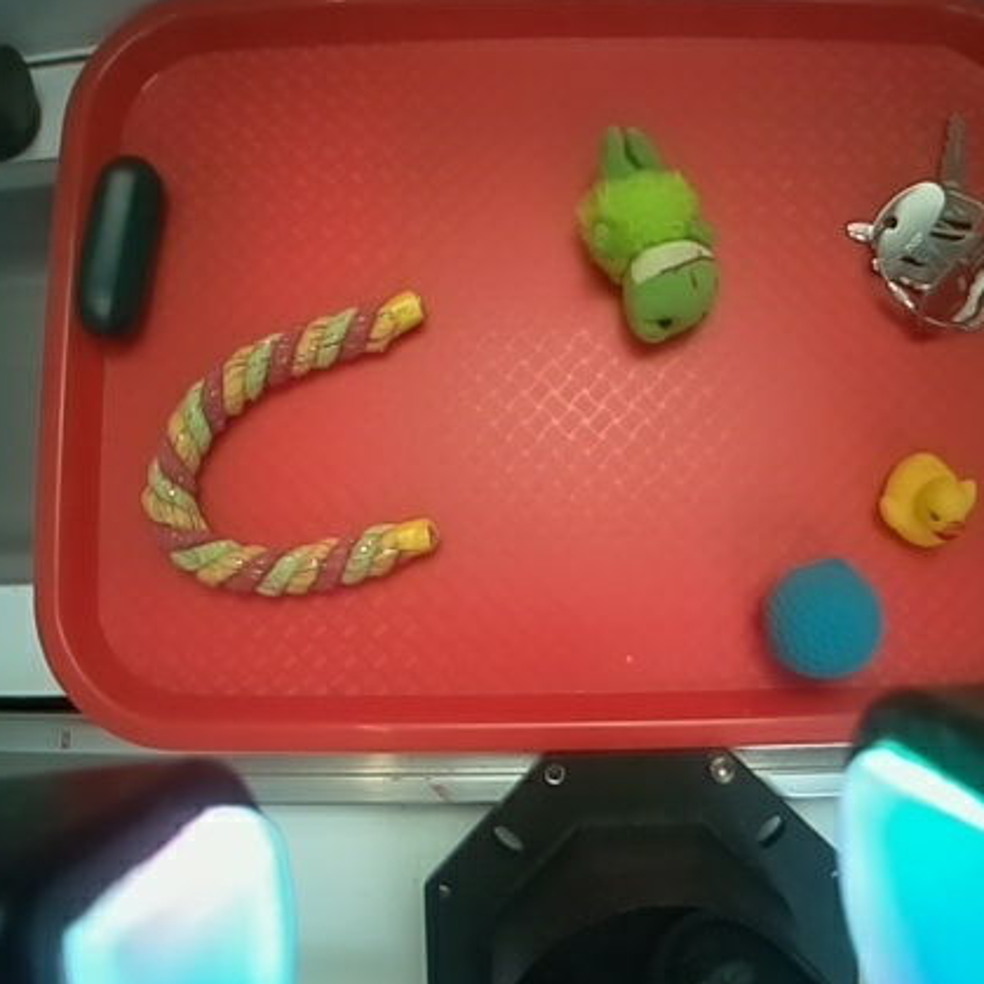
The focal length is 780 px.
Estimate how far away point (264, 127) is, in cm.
30.7
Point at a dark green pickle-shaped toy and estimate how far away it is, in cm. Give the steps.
Position in the image: (123, 243)
Endpoints: (83, 240), (157, 254)
Apparent size = sqrt((157 - 83)**2 + (254 - 240)**2) = 75 px
True size ~ 2.7 cm
Distance from the camera = focal length * true size / apparent size = 780 * 2.7 / 75 = 28.1 cm
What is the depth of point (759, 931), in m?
0.21
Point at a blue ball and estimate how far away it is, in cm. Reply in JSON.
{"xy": [825, 621], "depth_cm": 27.0}
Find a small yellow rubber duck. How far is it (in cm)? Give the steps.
Position in the image: (928, 501)
Endpoints: (887, 476), (961, 526)
Apparent size = sqrt((961 - 887)**2 + (526 - 476)**2) = 89 px
True size ~ 3.2 cm
Distance from the camera = focal length * true size / apparent size = 780 * 3.2 / 89 = 28.0 cm
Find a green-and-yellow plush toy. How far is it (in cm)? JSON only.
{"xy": [651, 238], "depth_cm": 27.3}
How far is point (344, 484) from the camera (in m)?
0.29
